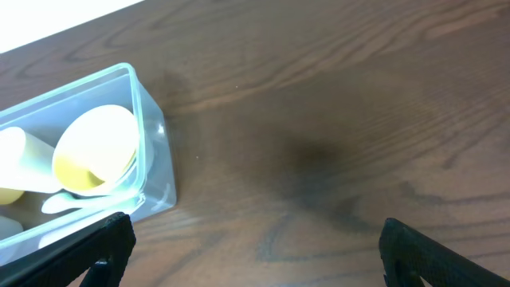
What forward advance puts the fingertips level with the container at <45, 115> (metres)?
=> about 0.259 metres
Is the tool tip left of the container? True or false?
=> false
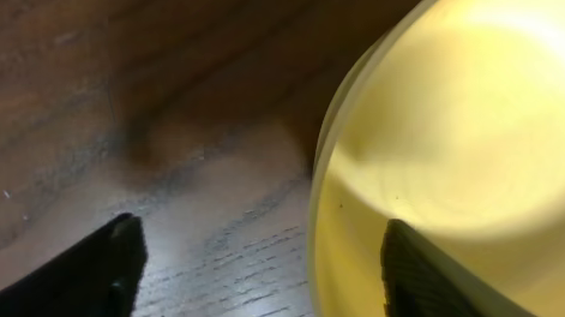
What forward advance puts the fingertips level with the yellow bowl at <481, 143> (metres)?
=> about 0.030 metres
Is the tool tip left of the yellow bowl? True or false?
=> true
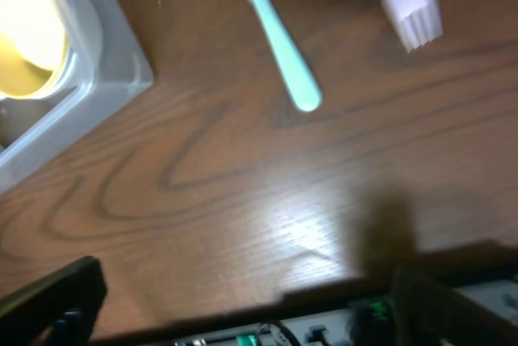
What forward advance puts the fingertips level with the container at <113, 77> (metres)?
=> about 0.175 metres
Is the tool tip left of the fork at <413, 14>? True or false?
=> true
